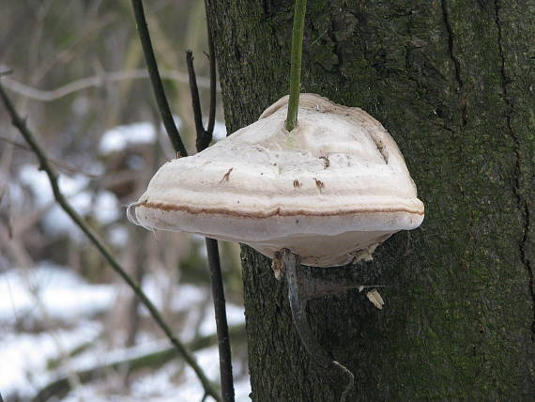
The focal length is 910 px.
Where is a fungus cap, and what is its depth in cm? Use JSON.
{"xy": [292, 187], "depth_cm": 51.9}
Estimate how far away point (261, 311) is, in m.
0.663
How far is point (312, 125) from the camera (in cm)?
57.1
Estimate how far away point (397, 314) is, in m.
0.604
